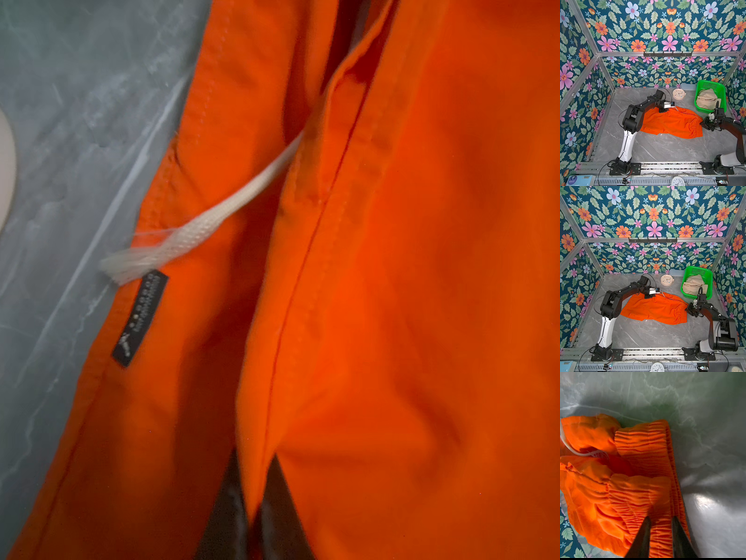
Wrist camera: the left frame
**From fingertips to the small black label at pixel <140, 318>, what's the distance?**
Roughly 2.8 inches.

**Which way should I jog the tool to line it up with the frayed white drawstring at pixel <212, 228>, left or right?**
Left, that's it.

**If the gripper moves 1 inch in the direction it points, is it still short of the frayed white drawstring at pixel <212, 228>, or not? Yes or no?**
yes

